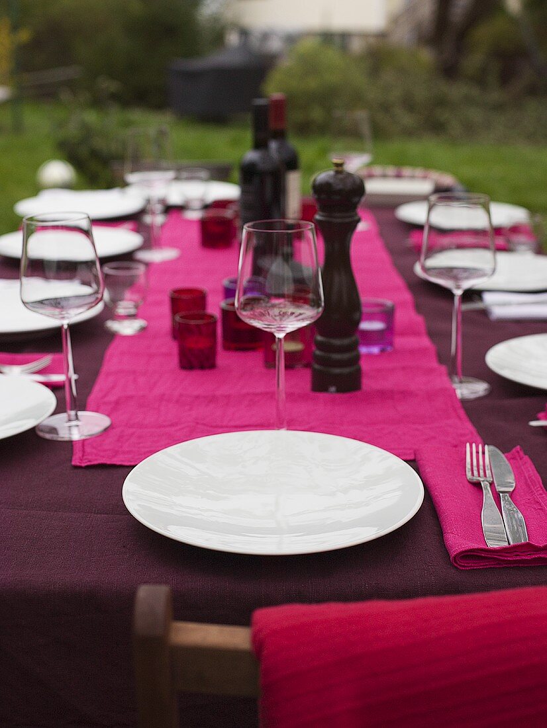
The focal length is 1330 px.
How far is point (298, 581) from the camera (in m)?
1.234
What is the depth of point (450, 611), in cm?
106.0
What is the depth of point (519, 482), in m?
1.404
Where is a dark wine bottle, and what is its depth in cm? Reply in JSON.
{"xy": [260, 173], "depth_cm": 213.3}
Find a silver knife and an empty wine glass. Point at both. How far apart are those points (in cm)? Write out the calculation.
Silver knife: pixel (504, 496), depth ≈ 135.8 cm
Empty wine glass: pixel (62, 300), depth ≈ 153.2 cm
Difference in the image plane ≈ 52.3 cm
Depth difference = 153.2 - 135.8 = 17.4 cm
Straight-line distance = √(difference in the image plane² + depth difference²) = √(52.3² + 17.4²) = 55.1 cm
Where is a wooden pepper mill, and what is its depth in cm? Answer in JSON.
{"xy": [338, 284], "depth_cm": 168.7}
